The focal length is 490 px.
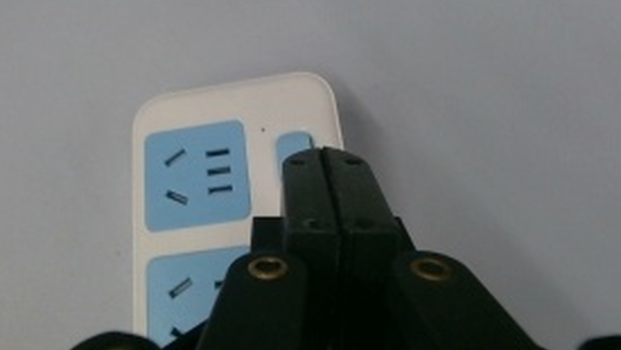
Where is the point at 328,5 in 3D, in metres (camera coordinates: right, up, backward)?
(0.007, 0.072, -0.206)

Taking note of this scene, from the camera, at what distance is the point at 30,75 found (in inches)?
8.22

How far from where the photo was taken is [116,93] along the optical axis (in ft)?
0.662

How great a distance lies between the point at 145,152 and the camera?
0.525 ft

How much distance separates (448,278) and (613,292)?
124mm

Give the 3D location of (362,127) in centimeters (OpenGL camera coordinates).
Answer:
(1.9, 1.8, -18.9)

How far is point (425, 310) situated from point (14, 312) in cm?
17.3

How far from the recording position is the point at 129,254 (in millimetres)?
180

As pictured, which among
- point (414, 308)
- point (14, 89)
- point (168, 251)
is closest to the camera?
point (414, 308)

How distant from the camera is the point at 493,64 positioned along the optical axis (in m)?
0.191

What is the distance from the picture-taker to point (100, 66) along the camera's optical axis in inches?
8.14

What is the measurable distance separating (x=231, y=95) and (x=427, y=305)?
11.8cm

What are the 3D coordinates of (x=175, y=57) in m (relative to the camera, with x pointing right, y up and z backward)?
(-0.058, 0.050, -0.205)

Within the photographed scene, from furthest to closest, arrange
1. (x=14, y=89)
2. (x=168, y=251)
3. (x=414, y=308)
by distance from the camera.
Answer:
(x=14, y=89), (x=168, y=251), (x=414, y=308)

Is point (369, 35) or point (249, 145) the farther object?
point (369, 35)

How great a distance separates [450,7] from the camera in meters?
0.200

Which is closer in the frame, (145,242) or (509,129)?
(145,242)

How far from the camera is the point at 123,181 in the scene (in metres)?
0.189

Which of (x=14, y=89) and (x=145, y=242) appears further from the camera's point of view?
(x=14, y=89)

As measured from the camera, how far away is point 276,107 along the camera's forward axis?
6.39 inches

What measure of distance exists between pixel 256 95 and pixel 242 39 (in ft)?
0.169

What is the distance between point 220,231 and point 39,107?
0.115 metres

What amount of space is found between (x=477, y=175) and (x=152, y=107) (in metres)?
0.117
